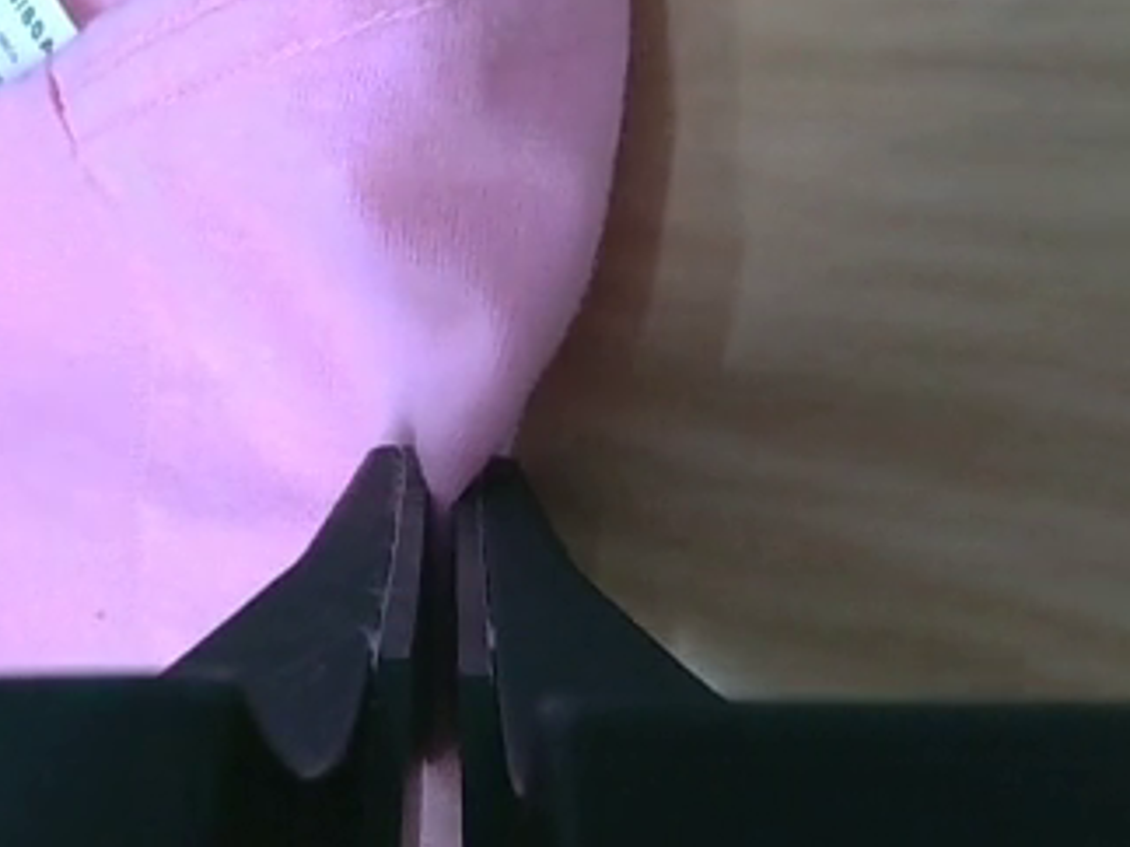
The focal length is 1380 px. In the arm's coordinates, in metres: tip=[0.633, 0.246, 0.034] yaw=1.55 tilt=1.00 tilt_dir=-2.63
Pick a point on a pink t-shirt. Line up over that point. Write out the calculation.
Pink t-shirt: pixel (152, 246)
Going straight down, the gripper lands at: (499, 466)
Error right in the image ≈ -0.045 m
Error up in the image ≈ 0.024 m
Image right, in the arm's axes = (cos(yaw), sin(yaw)) = (cos(1.55), sin(1.55)) = (0.021, 1.000)
Image up, in the arm's axes = (-sin(yaw), cos(yaw)) = (-1.000, 0.021)
Move = error right × image right + error up × image up = -0.045 × (0.021, 1.000) + 0.024 × (-1.000, 0.021) = (-0.025, -0.044) m
Target = tip + move = (0.633, 0.246) + (-0.025, -0.044) = (0.608, 0.202) m
Length of the move = √((-0.025)² + (-0.044)²) = 0.051 m
Lined up already (within 0.02 m)? 0.051 ≥ 0.02, so no
